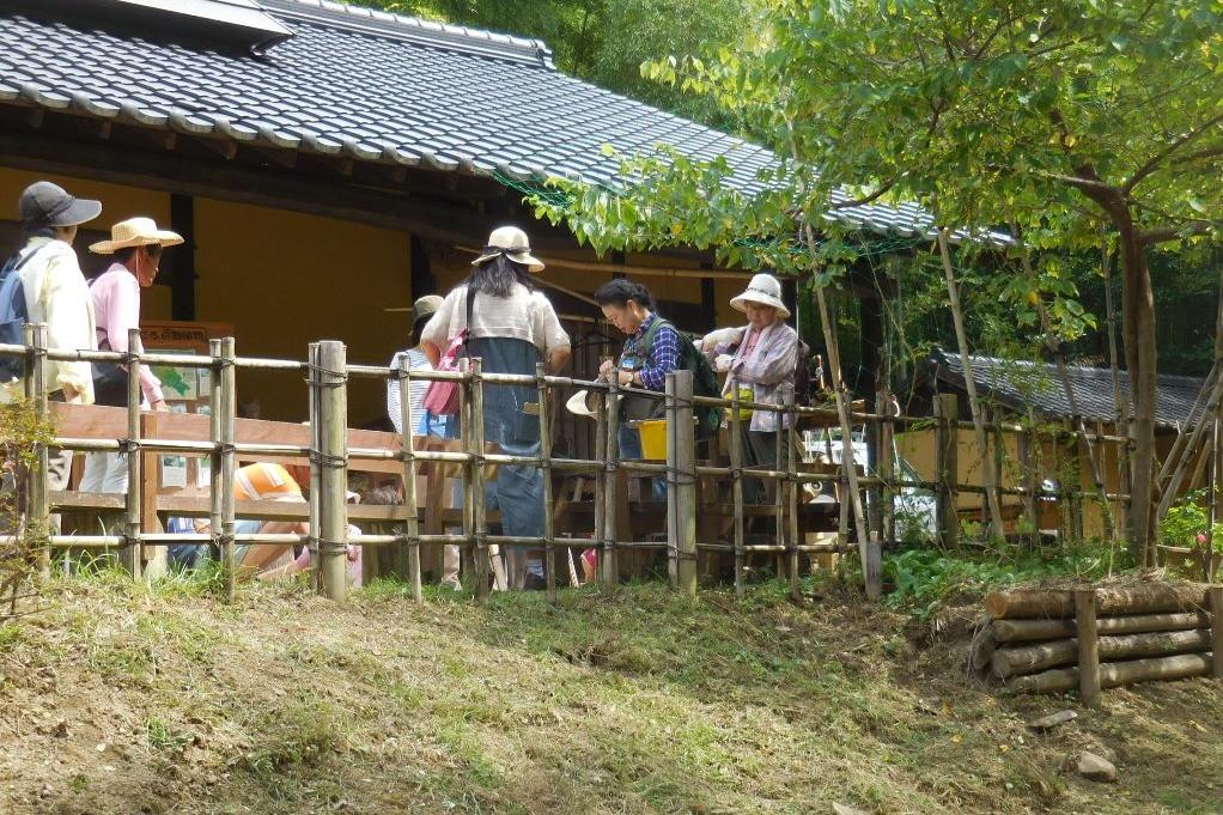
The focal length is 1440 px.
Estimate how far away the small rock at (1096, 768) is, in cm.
667.2
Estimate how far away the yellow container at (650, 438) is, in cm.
806.2
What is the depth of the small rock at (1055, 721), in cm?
717.2
